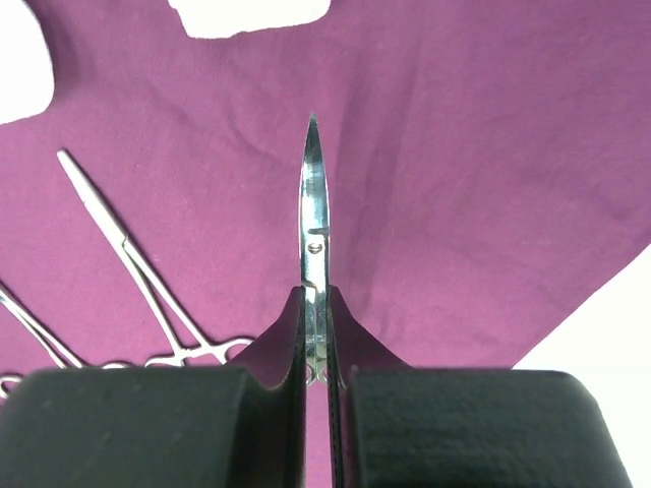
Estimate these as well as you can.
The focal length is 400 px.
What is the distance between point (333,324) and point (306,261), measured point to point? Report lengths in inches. approximately 1.2 in
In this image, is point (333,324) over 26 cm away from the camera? no
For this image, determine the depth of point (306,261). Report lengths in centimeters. approximately 13.1 cm
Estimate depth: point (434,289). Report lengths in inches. approximately 7.2 in
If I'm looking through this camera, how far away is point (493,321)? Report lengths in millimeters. approximately 193 mm
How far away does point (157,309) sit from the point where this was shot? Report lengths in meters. approximately 0.191 m
